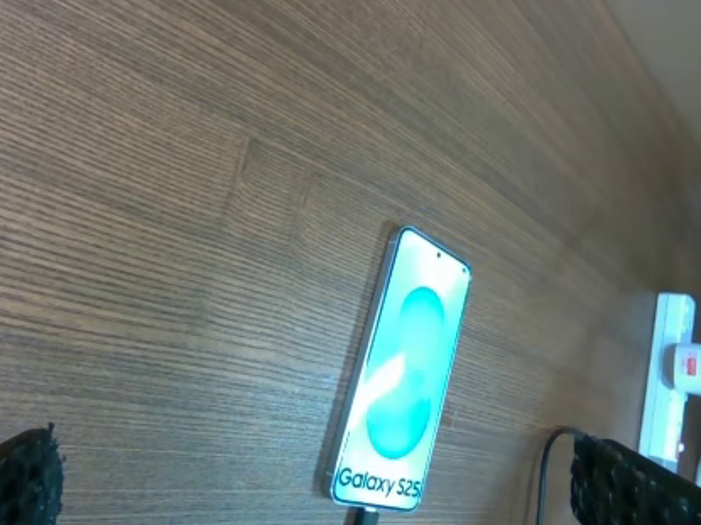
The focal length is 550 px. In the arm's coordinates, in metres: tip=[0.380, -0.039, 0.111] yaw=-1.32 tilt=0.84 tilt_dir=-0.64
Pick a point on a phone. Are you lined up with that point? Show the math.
Phone: at (424, 277)
Going straight down, the gripper lands at: (85, 371)
Gap right in the picture ~ 0.179 m
Gap up in the picture ~ 0.035 m
Picture right, in the arm's axes = (cos(yaw), sin(yaw)) = (cos(-1.32), sin(-1.32)) = (0.248, -0.969)
Picture up, in the arm's axes = (-sin(yaw), cos(yaw)) = (0.969, 0.248)
Move = gap right * picture right + gap up * picture up = 0.179 * (0.248, -0.969) + 0.035 * (0.969, 0.248) = (0.078, -0.165) m
Target = tip + move = (0.380, -0.039) + (0.078, -0.165) = (0.458, -0.204) m
Length of the move = sqrt(0.078**2 + (-0.165)**2) = 0.183 m
Lined up (within 0.02 m)? 0.183 >= 0.02, so no
